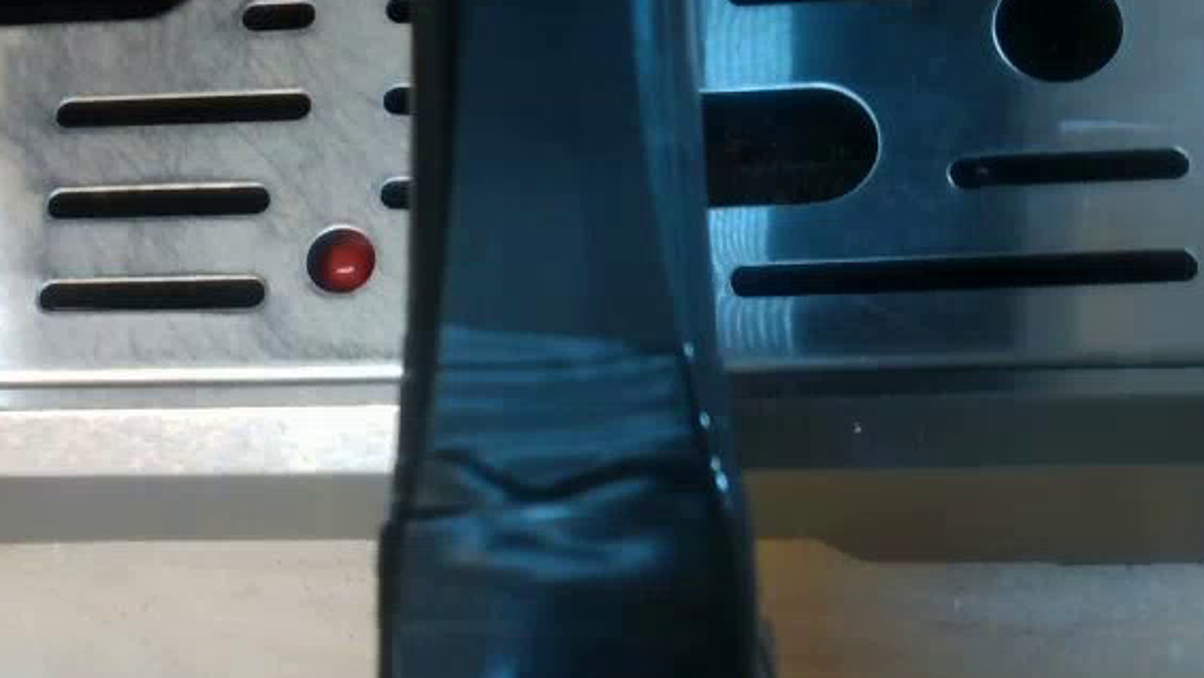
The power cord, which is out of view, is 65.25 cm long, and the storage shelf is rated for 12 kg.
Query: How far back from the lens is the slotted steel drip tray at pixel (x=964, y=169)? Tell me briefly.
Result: The depth is 196 mm.
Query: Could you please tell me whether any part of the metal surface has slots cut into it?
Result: Yes, the metal surface has several elongated slots cut into it.
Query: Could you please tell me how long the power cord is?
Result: It is 65.25 cm long.
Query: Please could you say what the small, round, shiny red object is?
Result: It appears to be the float indicator of a drip tray, showing through a round hole.
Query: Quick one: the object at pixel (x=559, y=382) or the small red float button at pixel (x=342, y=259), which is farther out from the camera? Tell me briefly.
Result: The small red float button sits farther back.
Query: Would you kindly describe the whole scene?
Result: The photo looks down at a shiny metal tray with dark openings and a small round red piece showing on its left side. A dark, glossy object runs vertically through the middle, covering part of the tray. Below the tray's front edge is a light-coloured surface.
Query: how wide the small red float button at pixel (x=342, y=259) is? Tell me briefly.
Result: It's about 11 mm across.
